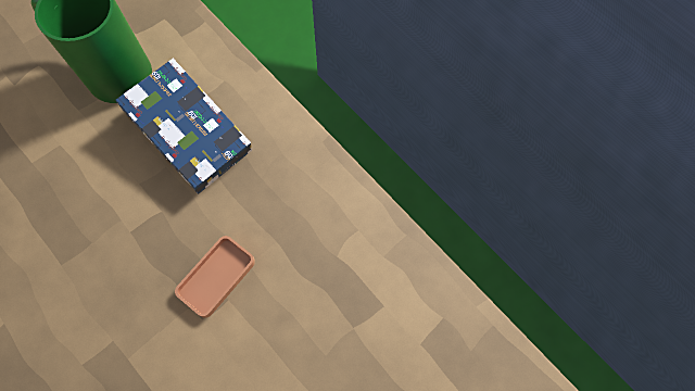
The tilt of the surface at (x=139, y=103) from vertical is 80 degrees.
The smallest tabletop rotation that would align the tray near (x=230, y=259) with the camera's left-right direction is 52 degrees.
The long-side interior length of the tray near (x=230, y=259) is 6.8 cm.
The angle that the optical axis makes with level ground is 69 degrees.
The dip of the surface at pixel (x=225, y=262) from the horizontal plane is 0 degrees.
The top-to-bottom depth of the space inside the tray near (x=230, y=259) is 0.8 cm.
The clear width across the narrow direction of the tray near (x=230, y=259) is 3.6 cm.
